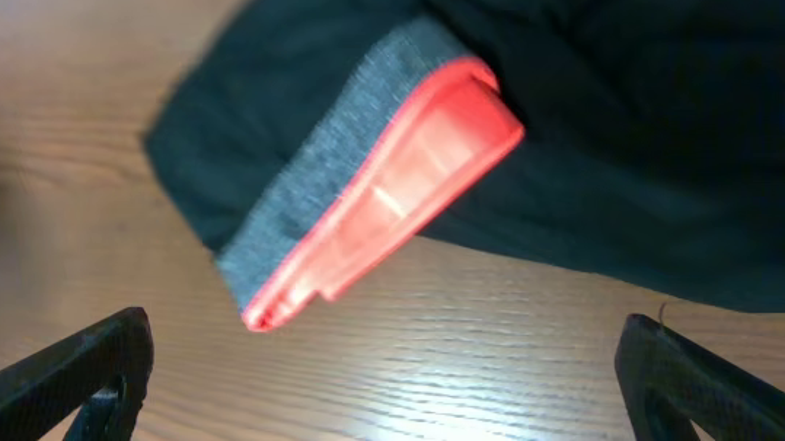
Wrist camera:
[INFO] fingertip distance (the dark garment near (659, 26)): 21.2 cm.
